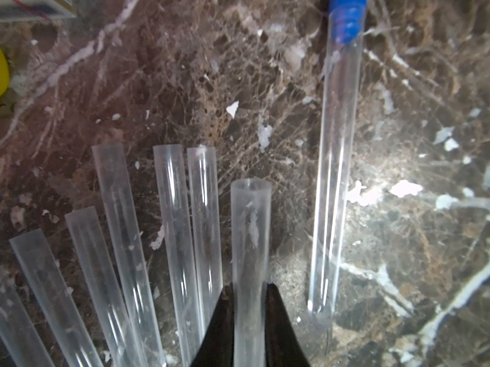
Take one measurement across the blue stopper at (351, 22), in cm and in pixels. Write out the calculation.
Physical size ≈ 1.4 cm
Edges: (332, 22), (363, 22)
Size in the image = 363 − 332 = 31 px
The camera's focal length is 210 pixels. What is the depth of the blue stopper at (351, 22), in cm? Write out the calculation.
Depth = focal length × physical size ÷ size in the image = 210 × 1.4 ÷ 31 = 9.5 cm
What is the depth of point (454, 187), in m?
0.10
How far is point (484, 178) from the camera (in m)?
0.10
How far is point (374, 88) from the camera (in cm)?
10.4
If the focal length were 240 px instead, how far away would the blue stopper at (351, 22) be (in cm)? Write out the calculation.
Depth = focal length × physical size ÷ size in the image = 240 × 1.4 ÷ 31 = 10.8 cm
